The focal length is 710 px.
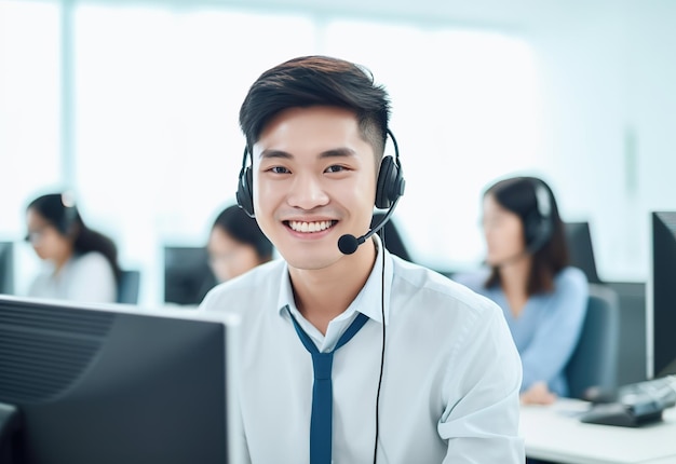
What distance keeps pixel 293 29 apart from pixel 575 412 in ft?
12.2

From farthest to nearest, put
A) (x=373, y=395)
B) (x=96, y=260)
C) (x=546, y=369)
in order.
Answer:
(x=96, y=260)
(x=546, y=369)
(x=373, y=395)

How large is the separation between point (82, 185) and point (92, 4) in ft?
3.88

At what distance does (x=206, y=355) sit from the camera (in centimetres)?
65

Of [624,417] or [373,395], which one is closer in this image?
[373,395]

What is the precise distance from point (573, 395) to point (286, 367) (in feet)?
4.48

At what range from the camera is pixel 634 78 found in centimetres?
509

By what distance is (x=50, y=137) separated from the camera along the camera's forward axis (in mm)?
4695

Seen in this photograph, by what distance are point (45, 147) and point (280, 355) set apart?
3.96 m

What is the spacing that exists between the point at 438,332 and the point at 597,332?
1.22m

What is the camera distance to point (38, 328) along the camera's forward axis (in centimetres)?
74

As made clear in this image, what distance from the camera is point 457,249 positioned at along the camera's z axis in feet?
17.8

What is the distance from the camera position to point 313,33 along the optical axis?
5.05 meters

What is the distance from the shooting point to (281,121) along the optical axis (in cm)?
118

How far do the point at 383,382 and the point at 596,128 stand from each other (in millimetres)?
4634

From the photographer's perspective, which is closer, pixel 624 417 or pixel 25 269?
pixel 624 417

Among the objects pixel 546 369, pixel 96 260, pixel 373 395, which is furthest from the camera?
pixel 96 260

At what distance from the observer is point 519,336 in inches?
95.5

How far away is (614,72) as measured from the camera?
517 centimetres

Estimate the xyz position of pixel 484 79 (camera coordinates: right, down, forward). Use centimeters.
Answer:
(113, -118, 546)

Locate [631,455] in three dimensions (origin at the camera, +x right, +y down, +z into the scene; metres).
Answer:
(0.64, 0.49, 1.54)

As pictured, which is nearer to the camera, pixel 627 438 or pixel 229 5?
pixel 627 438

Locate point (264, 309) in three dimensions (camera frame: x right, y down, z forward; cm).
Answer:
(-14, 15, 134)
